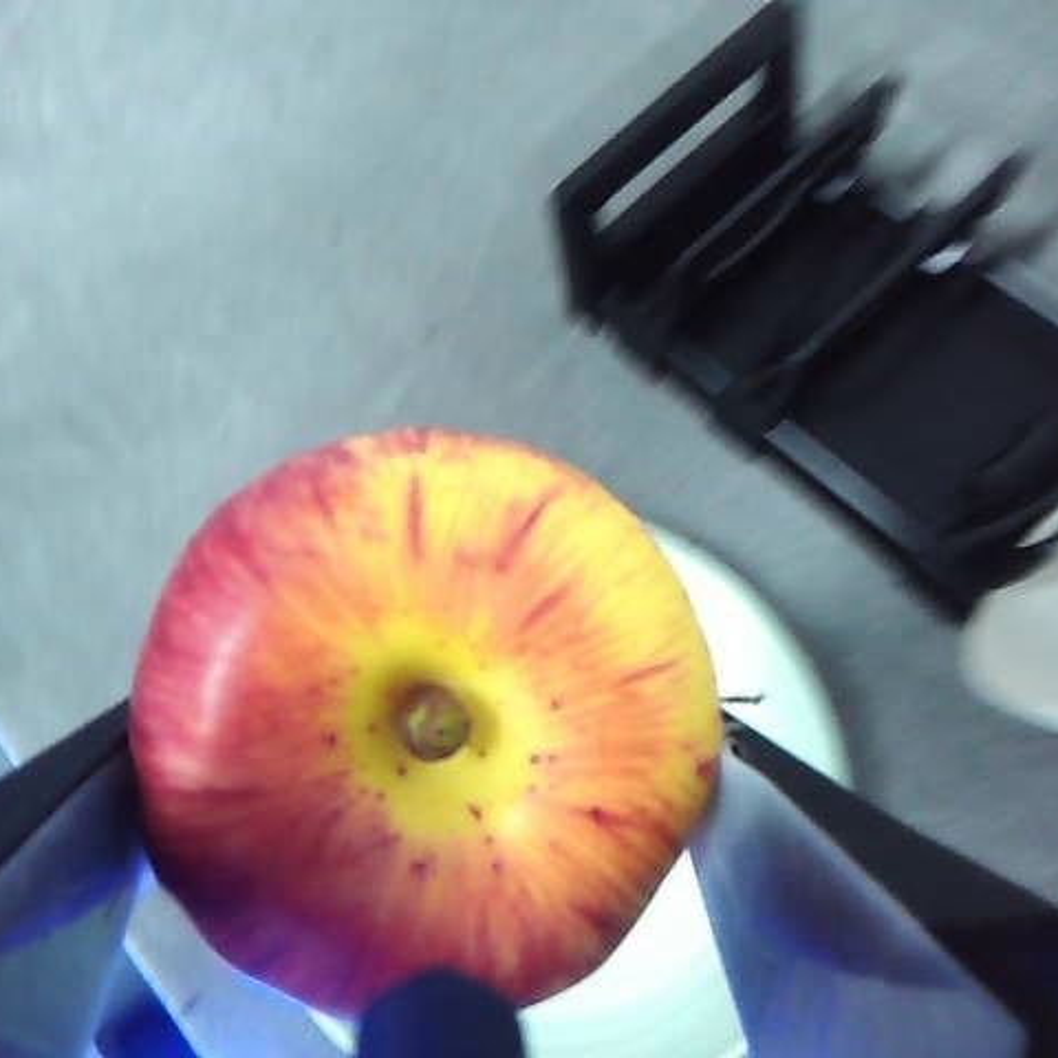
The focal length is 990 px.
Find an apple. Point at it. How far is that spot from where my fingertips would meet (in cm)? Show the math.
Where the fingertips would meet: at (424, 717), depth ≈ 13.4 cm
Apple: at (424, 721), depth ≈ 10.2 cm
Ahead = object depth − fingertip depth = 10.2 − 13.4 = -3.2 cm
Right of the fingertips ≈ 0.0 cm
Down from the fingertips ≈ -0.6 cm
Total distance = √(ahead² + right² + down²) = √((-3.2)² + 0.0² + (-0.6)²) = 3.3 cm
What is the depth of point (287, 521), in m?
0.103
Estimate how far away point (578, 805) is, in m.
0.100
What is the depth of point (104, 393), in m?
0.459
